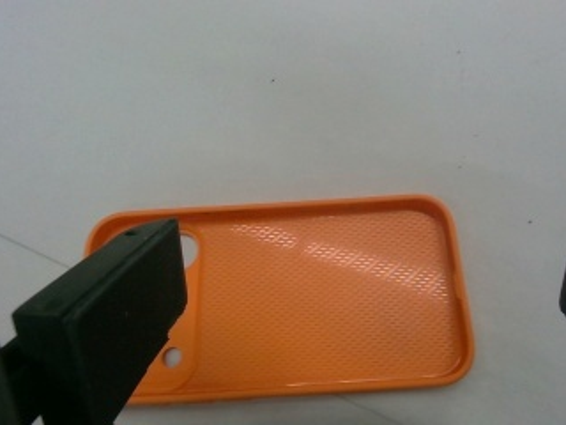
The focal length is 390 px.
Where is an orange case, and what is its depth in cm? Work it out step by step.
Position in the image: (326, 312)
Edge pixels: (274, 204), (286, 393)
Size in the image = √((286 − 274)² + (393 − 204)²) = 189 px
Actual size ≈ 7.8 cm
Distance = focal length × actual size ÷ size in the image = 390 × 7.8 ÷ 189 = 16.1 cm
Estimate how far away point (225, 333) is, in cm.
15.8
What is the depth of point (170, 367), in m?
0.154
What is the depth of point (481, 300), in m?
0.158
